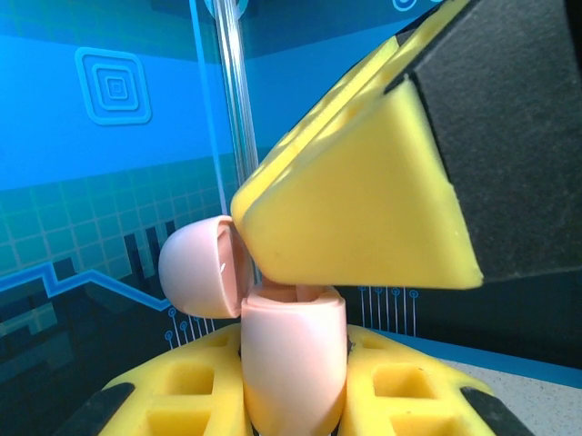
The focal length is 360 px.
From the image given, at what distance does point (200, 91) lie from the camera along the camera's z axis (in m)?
0.724

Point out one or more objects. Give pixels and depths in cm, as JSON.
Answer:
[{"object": "charging case", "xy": [293, 363], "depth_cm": 6.2}]

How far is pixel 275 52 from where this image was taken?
2.399ft

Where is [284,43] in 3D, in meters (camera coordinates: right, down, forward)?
(-0.014, -0.354, 0.715)

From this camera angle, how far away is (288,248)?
0.063m

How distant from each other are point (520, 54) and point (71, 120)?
59.8cm

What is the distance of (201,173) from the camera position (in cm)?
73.2

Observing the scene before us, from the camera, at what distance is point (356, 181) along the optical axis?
0.180 feet

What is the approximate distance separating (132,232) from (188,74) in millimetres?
332

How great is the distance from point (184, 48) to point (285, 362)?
2.450 ft

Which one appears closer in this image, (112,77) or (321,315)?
(321,315)

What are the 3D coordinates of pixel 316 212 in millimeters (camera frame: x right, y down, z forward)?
(4, -1, 59)

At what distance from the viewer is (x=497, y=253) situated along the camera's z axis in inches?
2.20

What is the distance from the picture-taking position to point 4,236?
0.450 metres

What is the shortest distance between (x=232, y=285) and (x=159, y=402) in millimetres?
26

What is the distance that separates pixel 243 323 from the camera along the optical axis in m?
0.067

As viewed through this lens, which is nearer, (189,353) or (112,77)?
(189,353)

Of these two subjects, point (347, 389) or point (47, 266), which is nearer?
point (347, 389)
